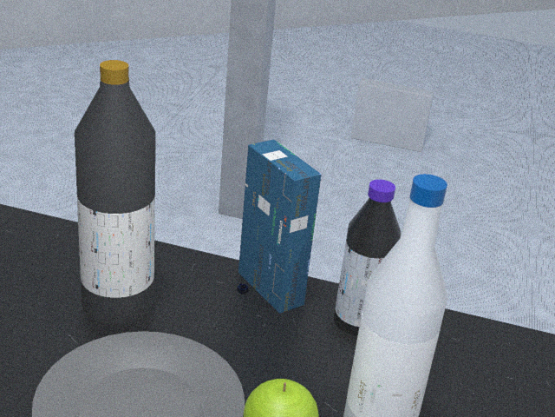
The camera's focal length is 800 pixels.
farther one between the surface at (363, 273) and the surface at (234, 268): surface at (234, 268)
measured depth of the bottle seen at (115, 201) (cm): 87.5
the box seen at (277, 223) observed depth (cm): 96.1
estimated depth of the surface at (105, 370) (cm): 88.4
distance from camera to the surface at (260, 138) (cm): 281.1
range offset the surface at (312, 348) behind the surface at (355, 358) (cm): 16.0
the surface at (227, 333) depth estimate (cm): 96.6
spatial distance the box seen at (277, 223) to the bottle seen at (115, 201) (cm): 19.9
